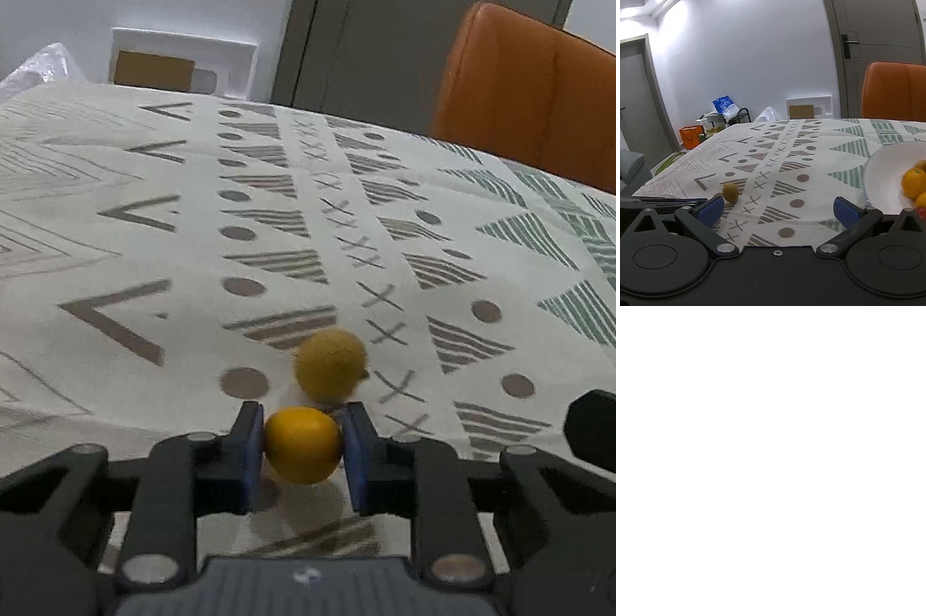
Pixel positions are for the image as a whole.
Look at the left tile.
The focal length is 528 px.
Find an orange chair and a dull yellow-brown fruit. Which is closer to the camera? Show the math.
Orange chair: pixel (551, 100), depth ≈ 73.9 cm
Dull yellow-brown fruit: pixel (331, 364), depth ≈ 18.6 cm
Compare the depths: 18.6 < 73.9
Closer: dull yellow-brown fruit
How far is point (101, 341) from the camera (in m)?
0.187
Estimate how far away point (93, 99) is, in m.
0.389
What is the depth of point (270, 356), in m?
0.207
